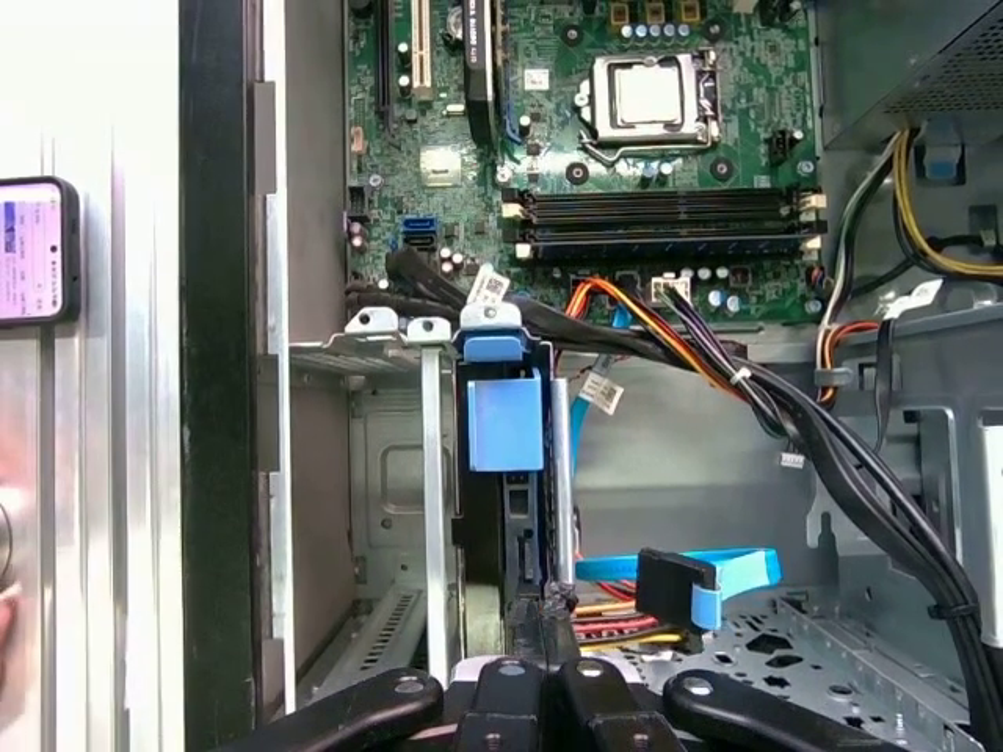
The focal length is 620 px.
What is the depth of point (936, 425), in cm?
30.5
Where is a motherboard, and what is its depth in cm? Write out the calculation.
Position in the image: (555, 141)
Edge pixels: (350, 162), (815, 162)
Span in the image = 815 - 350 = 465 px
True span ≈ 24.1 cm
Depth = focal length × true span / span in the image = 620 × 24.1 / 465 = 32.1 cm
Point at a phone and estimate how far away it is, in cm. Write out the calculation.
Position in the image: (39, 207)
Edge pixels: (39, 177), (39, 323)
Span in the image = 323 - 177 = 146 px
True span ≈ 7.8 cm
Depth = focal length × true span / span in the image = 620 × 7.8 / 146 = 33.1 cm
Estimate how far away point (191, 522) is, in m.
0.160
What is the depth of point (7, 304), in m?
0.327
